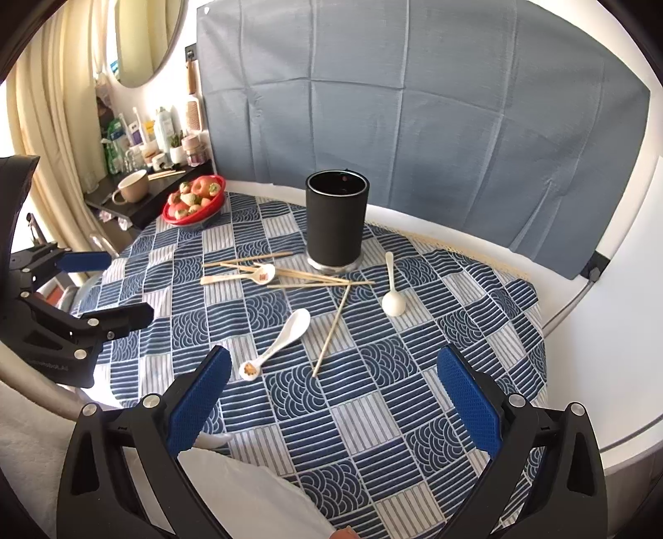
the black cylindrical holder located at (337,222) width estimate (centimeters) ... 10
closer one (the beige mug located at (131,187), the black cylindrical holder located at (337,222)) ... black cylindrical holder
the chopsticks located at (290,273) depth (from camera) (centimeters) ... 48
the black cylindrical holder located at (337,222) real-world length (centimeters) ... 19
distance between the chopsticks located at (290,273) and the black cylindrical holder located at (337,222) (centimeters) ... 14
